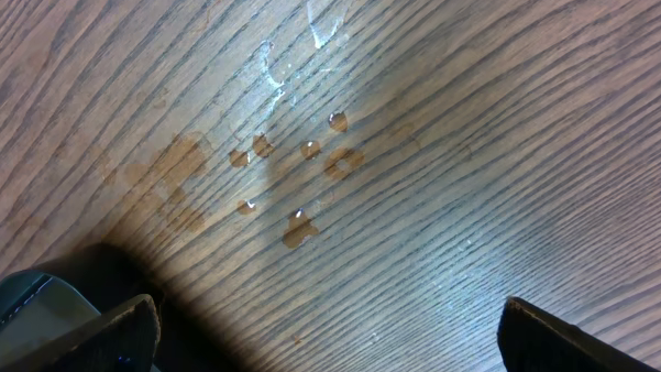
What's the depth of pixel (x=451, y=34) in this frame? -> 0.159m.
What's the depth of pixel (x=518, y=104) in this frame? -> 0.165m.
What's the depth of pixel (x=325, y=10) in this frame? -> 0.159m.
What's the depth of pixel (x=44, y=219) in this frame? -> 0.199m.
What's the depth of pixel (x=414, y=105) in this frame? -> 0.168m.
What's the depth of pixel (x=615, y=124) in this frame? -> 0.165m.
